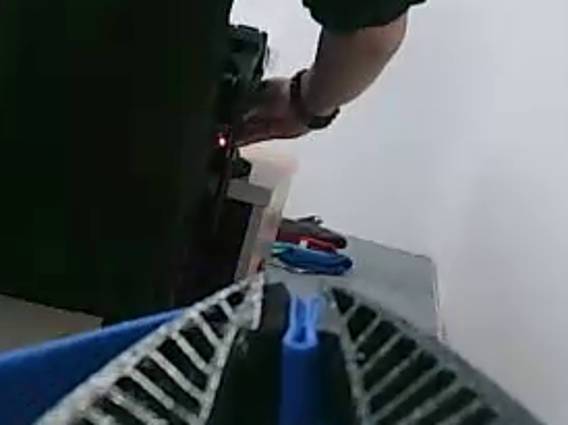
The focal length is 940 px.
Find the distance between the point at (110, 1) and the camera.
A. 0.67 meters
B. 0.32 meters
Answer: A
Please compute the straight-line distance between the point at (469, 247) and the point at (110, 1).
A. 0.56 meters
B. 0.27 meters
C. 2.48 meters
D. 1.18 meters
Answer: D
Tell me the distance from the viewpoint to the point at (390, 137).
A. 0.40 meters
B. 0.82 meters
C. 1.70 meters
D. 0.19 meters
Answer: C
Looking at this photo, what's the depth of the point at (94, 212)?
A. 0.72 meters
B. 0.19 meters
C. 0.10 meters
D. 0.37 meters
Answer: A
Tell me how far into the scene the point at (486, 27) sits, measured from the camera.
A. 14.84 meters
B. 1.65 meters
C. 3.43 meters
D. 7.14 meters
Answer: B
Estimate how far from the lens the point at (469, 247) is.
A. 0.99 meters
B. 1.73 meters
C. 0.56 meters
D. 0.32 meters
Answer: B
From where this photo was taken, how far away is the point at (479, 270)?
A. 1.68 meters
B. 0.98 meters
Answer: A
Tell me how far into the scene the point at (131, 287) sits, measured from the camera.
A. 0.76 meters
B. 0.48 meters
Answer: A
